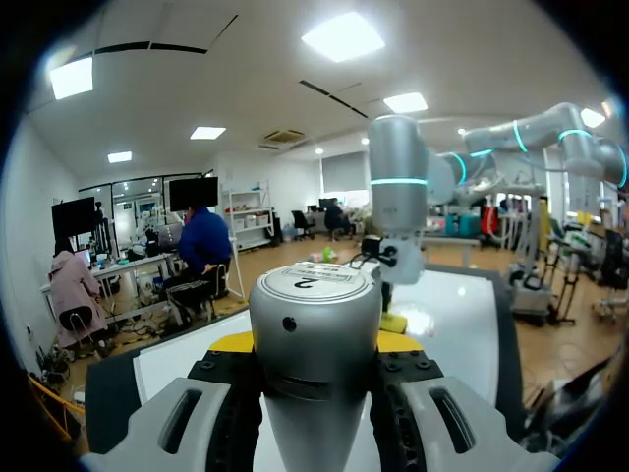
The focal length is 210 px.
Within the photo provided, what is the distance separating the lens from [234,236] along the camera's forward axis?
4666 millimetres

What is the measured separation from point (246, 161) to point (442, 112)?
182.59 inches

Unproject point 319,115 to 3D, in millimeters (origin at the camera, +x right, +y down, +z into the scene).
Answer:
(5, -2273, 3203)

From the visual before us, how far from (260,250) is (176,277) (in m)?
3.449

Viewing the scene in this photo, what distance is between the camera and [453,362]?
0.266 meters

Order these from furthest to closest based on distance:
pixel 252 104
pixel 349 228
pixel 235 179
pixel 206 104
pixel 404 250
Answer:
pixel 349 228
pixel 235 179
pixel 252 104
pixel 206 104
pixel 404 250

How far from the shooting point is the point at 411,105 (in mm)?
2590

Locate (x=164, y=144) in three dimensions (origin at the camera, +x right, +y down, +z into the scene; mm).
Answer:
(-3144, -2019, 2991)

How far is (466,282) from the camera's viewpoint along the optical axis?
564 mm

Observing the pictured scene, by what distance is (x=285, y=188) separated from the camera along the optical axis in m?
5.645

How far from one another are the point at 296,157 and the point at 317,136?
1418 millimetres

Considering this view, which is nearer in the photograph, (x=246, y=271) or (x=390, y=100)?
(x=390, y=100)

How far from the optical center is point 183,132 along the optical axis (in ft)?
9.178

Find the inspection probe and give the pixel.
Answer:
(314,306)

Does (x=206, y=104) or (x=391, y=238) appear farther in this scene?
(x=206, y=104)

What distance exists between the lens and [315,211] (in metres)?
5.925

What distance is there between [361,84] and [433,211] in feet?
9.457

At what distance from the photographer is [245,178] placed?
16.129 feet
